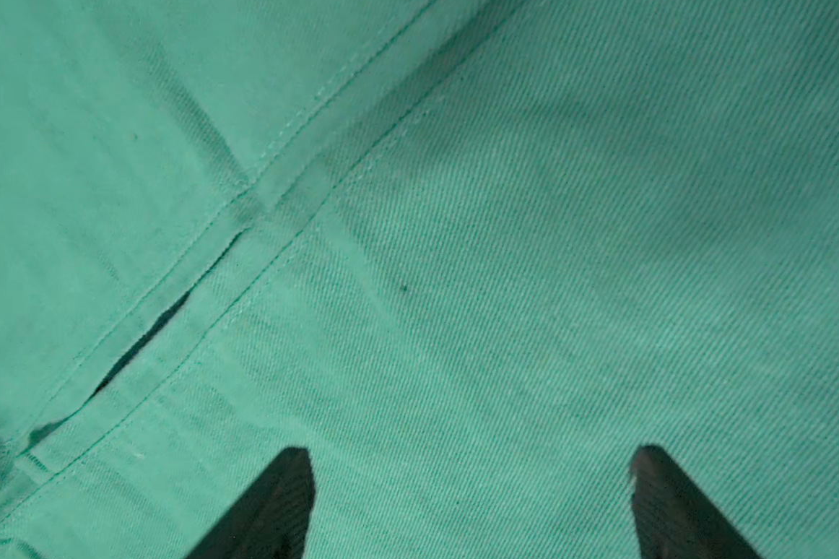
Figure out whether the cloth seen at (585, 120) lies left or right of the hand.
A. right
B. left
A
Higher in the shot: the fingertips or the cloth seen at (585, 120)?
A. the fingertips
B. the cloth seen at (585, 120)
B
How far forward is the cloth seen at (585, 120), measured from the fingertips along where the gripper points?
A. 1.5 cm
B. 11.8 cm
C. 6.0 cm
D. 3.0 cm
C
